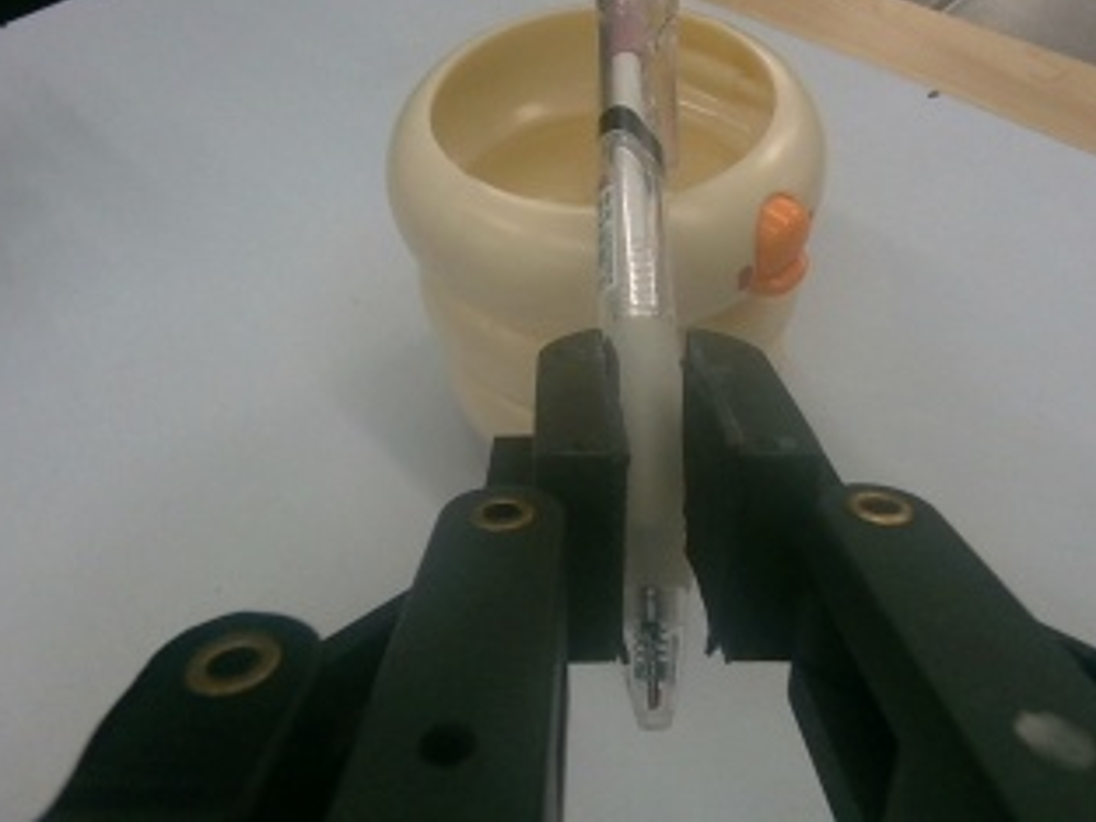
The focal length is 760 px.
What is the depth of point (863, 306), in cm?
26.3
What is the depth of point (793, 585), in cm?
8.0
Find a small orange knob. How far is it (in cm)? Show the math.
Position in the image: (782, 243)
Edges: (772, 296), (788, 192)
Size in pixels = sqrt((788 - 772)^2 + (296 - 192)^2) = 105 px
True size ≈ 2.2 cm
Distance from the camera = focal length * true size / size in pixels = 760 * 2.2 / 105 = 15.9 cm
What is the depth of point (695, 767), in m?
0.182
